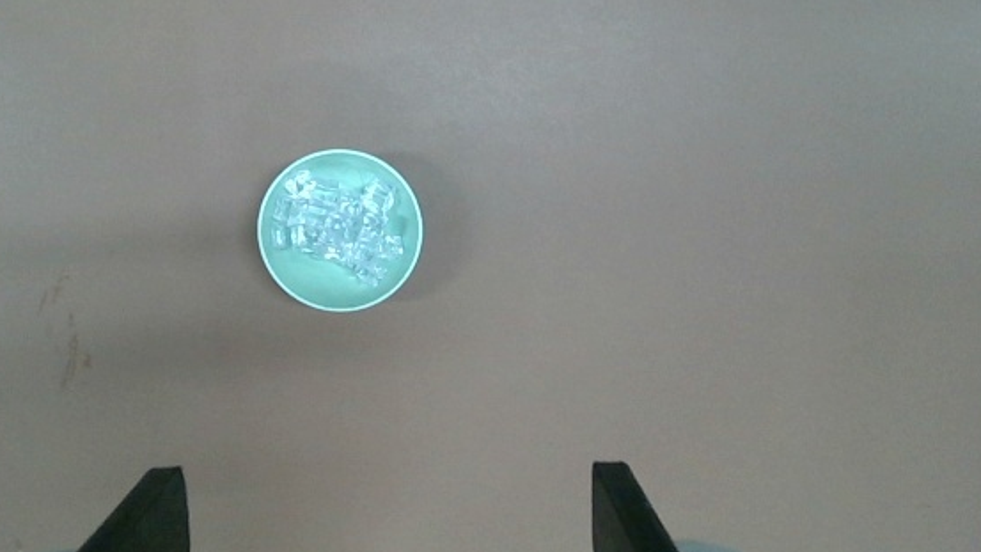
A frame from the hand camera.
What lateral offset separates the green bowl at (x=327, y=286) from the gripper's fingertips?
[A] 3 inches right
[B] 3 inches left
=> [B] 3 inches left
What depth would a depth sensor at the camera report for the green bowl at (x=327, y=286)?
[A] 23 inches
[B] 49 inches
=> [A] 23 inches
